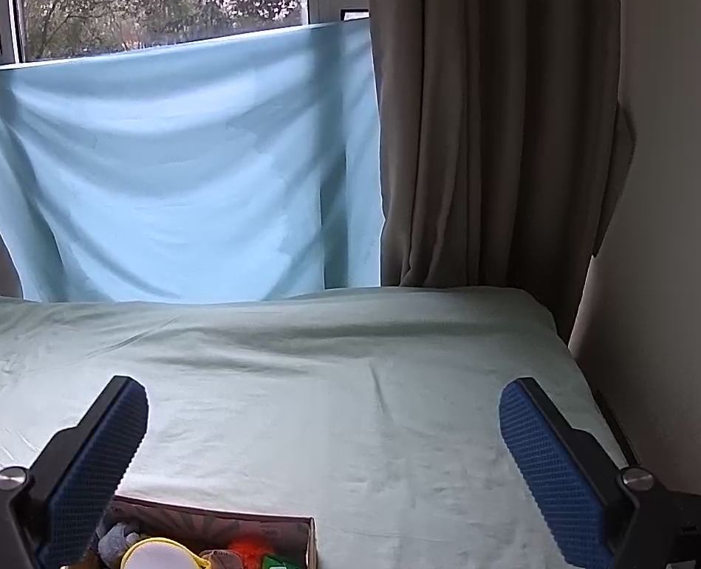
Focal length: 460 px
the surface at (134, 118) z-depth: 101.8 centimetres
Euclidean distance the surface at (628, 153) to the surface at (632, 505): 97.7 centimetres
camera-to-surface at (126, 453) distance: 10.3 centimetres
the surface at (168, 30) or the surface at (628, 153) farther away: the surface at (168, 30)
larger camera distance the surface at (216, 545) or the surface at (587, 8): the surface at (587, 8)
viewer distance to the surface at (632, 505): 7.2 centimetres
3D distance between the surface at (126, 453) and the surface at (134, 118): 113.6 centimetres
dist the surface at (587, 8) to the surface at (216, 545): 118.0 centimetres
